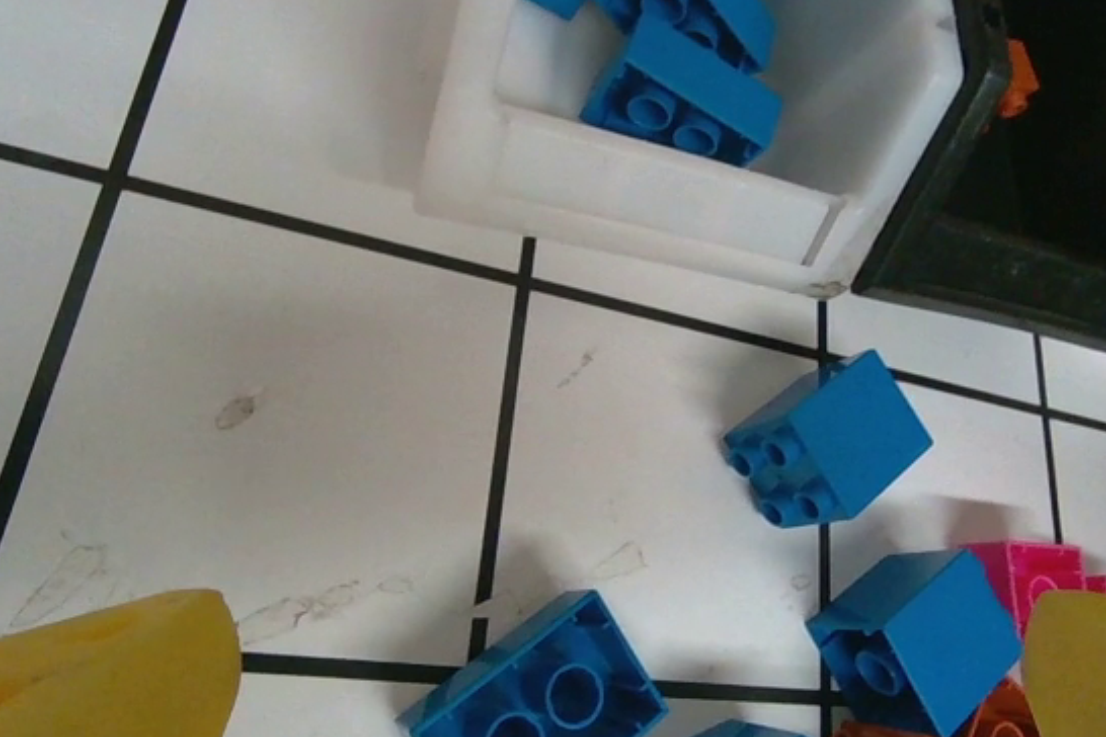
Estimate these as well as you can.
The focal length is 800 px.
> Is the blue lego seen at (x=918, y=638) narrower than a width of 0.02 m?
no
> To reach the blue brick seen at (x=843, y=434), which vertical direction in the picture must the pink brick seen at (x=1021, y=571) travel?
up
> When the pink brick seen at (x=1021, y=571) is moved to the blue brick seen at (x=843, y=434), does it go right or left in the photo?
left
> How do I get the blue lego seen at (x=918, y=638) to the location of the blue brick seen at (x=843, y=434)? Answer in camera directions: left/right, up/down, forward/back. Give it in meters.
left by 0.017 m, up by 0.051 m and forward by 0.009 m
